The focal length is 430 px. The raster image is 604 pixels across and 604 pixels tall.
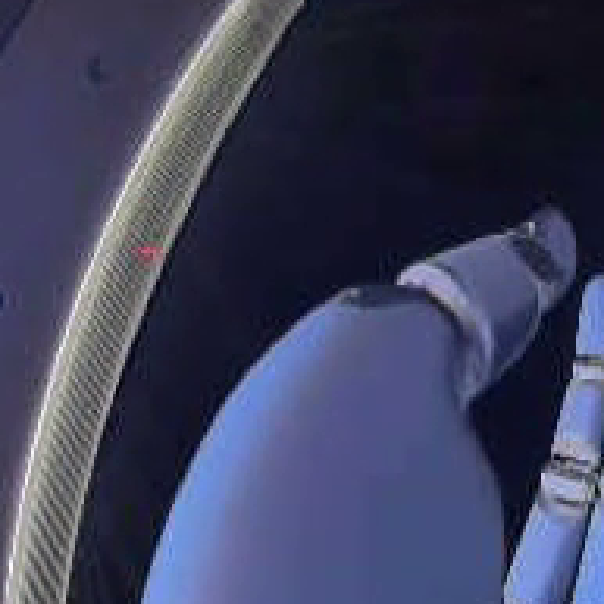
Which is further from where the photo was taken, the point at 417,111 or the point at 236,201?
the point at 236,201

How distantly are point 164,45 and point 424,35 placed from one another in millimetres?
1093

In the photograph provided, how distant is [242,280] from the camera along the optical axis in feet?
4.050

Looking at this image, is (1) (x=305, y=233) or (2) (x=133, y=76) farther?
(2) (x=133, y=76)

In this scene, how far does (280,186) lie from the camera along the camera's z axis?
1.269m

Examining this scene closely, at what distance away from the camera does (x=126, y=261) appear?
62.21 inches

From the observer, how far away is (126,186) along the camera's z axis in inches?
62.68

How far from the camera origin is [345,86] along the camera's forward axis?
1.234 meters

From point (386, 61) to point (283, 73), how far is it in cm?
56.7

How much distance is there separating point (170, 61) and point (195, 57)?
0.103 meters

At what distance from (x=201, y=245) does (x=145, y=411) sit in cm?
46.4

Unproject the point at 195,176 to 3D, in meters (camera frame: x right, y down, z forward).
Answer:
(-0.427, -0.385, 1.700)

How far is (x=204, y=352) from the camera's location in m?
1.253

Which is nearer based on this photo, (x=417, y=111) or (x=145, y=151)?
(x=417, y=111)

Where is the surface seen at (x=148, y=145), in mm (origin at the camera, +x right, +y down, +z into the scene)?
(-603, -469, 1631)

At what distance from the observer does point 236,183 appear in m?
1.479

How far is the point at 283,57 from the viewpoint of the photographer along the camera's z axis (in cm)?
166.1

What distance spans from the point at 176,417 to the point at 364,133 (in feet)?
2.675

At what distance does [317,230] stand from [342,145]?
0.205 meters

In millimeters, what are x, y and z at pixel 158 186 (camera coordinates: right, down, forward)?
(-557, -348, 1642)

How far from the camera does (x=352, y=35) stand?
1336 millimetres
